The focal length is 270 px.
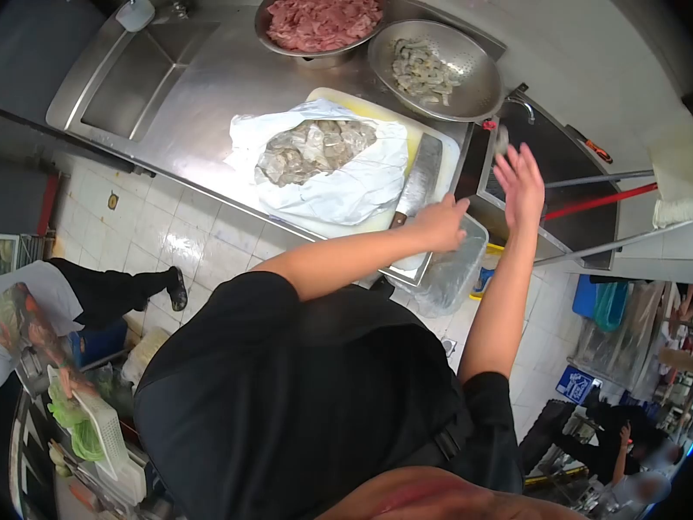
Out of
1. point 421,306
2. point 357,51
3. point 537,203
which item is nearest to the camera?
point 537,203

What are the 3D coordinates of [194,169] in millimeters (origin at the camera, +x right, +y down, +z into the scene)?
(-392, -232, 577)

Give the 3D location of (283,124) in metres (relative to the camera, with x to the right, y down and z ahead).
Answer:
(-0.133, -0.291, 0.506)

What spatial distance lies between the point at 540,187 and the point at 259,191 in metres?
0.538

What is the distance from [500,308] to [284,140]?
531mm

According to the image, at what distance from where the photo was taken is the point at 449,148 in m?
0.568

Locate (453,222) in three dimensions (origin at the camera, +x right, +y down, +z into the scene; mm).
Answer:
(191, -65, 444)

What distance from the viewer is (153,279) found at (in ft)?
3.772

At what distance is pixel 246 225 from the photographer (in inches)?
55.72

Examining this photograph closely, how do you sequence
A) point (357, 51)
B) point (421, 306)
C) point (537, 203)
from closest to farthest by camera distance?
point (537, 203), point (357, 51), point (421, 306)

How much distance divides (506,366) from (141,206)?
201.5cm

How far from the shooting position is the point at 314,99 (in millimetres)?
527

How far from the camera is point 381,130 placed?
0.522 meters

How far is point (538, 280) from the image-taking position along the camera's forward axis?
1502 millimetres

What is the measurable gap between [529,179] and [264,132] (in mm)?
520

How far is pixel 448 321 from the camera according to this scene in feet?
4.728

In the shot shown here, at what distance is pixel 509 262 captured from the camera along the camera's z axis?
37.2cm

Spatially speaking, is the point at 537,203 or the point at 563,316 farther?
the point at 563,316

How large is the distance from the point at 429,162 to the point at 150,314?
5.911 feet

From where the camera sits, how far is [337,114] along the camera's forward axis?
51.0cm

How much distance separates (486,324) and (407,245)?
181mm

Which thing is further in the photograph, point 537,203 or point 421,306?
point 421,306
